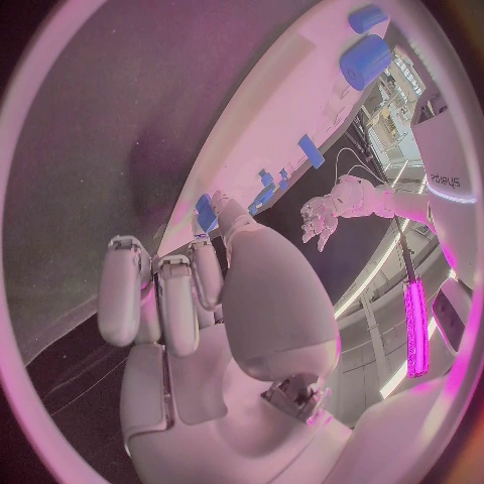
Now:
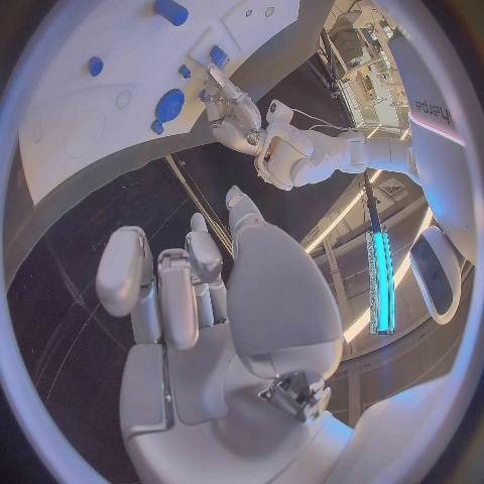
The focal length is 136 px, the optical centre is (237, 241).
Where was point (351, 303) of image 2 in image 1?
[388, 358]
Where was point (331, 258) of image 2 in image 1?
[368, 313]
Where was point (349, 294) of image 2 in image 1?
[387, 350]
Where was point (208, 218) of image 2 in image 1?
hidden
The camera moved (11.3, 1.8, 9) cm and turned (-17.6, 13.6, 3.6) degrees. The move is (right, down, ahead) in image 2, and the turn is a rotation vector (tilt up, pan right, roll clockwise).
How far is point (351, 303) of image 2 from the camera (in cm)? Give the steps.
In image 1: (388, 358)
Lens distortion: too large to triangulate
Estimated depth ~ 207.3 cm
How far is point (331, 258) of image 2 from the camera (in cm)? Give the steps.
In image 1: (368, 313)
Lens distortion: too large to triangulate
Estimated depth ~ 232.3 cm
